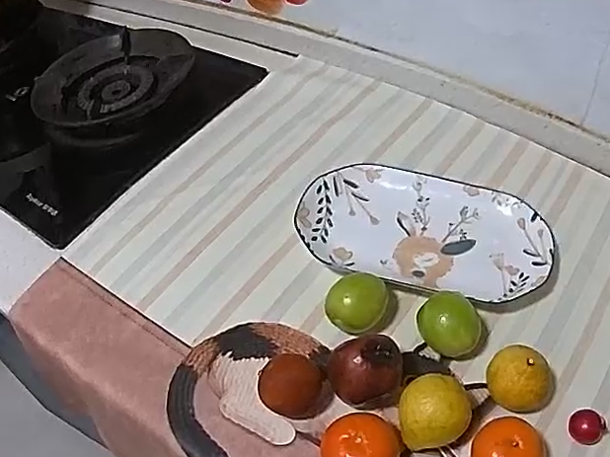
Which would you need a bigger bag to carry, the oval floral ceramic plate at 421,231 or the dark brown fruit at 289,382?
the oval floral ceramic plate
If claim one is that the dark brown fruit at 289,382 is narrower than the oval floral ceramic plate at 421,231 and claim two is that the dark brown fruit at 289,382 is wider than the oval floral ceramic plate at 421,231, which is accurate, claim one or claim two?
claim one
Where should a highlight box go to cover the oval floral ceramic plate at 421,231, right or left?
right
